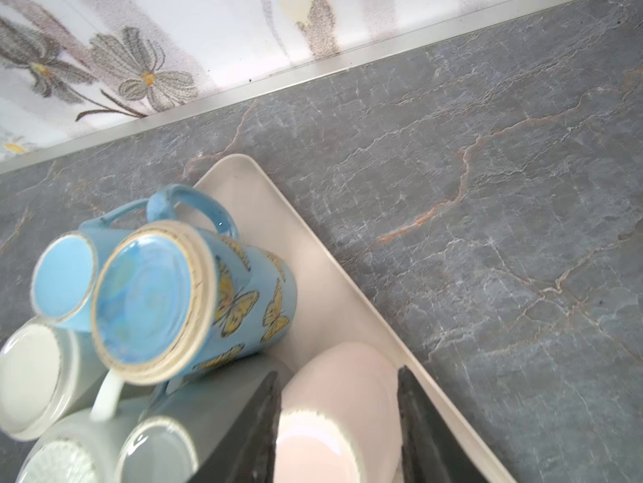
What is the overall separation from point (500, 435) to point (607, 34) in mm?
315

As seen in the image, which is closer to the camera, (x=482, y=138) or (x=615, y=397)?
(x=615, y=397)

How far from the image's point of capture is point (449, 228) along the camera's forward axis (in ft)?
0.728

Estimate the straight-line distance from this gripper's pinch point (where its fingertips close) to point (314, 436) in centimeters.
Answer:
4.3

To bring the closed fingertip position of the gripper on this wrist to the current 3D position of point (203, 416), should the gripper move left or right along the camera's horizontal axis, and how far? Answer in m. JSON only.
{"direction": "left", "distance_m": 0.070}

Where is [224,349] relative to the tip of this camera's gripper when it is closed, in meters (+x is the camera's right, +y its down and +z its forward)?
(-0.063, 0.011, 0.070)

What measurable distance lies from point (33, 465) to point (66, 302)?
95mm

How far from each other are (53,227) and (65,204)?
0.032 m

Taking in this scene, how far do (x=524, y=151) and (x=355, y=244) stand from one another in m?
0.158

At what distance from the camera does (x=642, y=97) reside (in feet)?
0.645

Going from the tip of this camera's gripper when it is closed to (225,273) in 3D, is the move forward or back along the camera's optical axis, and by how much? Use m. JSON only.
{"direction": "forward", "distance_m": 0.061}

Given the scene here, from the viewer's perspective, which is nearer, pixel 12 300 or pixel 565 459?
pixel 565 459

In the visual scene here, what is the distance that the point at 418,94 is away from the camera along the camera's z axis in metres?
0.256

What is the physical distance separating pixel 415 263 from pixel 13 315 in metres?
0.489

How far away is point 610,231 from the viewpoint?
187 millimetres

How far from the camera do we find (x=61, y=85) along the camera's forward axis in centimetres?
33.5

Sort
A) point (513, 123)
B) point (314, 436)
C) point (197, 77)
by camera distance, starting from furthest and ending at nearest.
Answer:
point (197, 77) > point (513, 123) > point (314, 436)

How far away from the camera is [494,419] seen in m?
0.187

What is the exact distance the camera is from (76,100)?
35.5 centimetres

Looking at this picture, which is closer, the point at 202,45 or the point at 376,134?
the point at 376,134

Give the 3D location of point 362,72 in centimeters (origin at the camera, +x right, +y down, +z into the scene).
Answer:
(4.5, -16.7, 28.2)

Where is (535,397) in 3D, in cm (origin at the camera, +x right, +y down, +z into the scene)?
(14.9, 10.0, 18.3)

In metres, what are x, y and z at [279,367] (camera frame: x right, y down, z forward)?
(-0.033, 0.095, 0.226)

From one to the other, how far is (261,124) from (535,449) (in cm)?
35.4

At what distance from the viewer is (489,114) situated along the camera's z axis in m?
0.231

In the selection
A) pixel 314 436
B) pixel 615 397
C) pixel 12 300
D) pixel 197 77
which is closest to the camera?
pixel 314 436

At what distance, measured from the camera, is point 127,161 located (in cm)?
36.4
